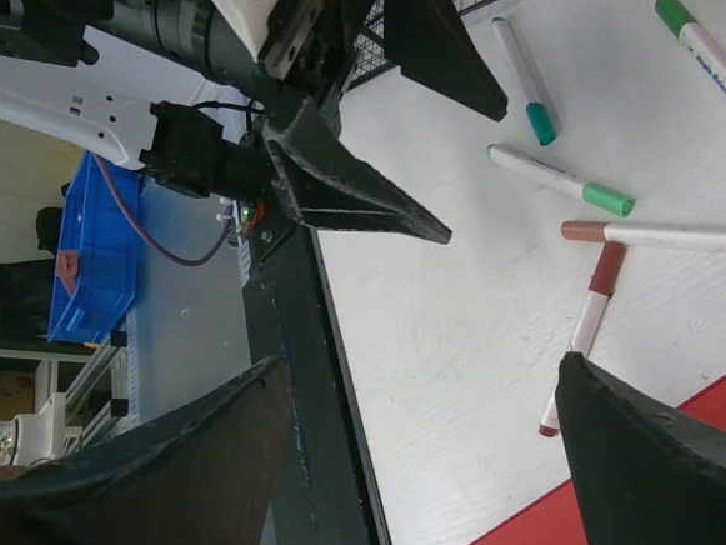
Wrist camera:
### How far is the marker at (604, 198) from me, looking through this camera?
From where the picture was taken, the marker at (604, 198) is about 32.6cm away.

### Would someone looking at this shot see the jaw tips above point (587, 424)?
Yes.

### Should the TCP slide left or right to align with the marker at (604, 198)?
Relative to my fingers, the marker at (604, 198) is on my right.

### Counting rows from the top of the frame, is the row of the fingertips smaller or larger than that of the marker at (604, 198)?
The row number is larger for the fingertips.

